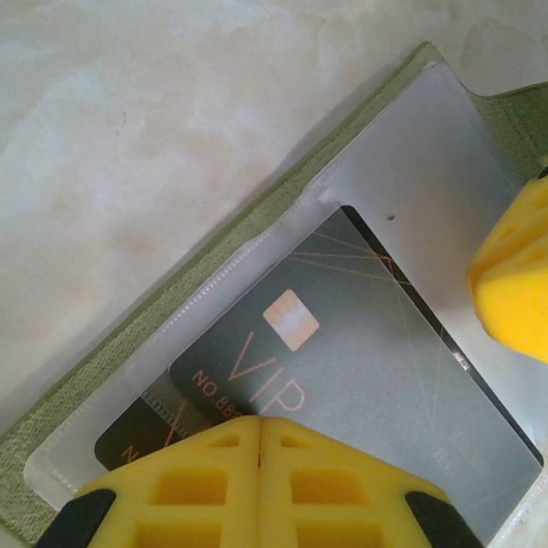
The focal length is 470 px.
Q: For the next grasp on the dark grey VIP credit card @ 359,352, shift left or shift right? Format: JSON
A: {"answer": "right"}
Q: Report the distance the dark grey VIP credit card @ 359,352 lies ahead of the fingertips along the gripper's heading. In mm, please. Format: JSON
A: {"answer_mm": 17}
